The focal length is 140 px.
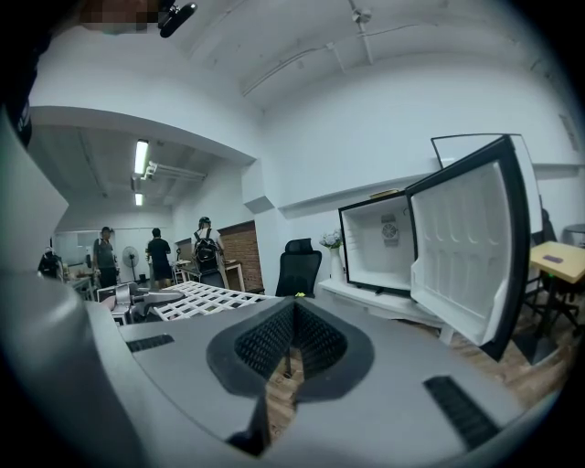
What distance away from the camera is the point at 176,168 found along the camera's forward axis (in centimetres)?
221.5

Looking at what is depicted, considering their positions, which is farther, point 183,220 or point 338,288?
point 183,220

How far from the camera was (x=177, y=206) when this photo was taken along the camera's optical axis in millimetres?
3728

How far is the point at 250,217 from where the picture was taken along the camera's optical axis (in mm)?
1975

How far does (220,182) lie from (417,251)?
9.452 ft

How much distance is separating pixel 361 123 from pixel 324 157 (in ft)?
1.673

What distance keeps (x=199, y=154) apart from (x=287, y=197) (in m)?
2.354

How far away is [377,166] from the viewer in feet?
3.391

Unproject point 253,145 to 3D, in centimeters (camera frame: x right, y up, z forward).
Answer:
(-49.5, 107.1, 152.9)

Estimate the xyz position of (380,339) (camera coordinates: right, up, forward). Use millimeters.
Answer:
(42, -52, 49)

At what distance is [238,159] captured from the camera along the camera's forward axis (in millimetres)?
1510

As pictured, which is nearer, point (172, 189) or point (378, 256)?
point (378, 256)

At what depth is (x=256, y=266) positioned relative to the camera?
2112mm

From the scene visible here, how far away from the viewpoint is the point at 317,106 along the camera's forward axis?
128.4 centimetres

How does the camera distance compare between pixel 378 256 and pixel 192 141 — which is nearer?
pixel 378 256

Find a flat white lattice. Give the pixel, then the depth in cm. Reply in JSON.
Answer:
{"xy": [197, 297], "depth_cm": 22.9}

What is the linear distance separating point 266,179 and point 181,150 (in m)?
2.216

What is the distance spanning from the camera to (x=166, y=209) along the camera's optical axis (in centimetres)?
370.9
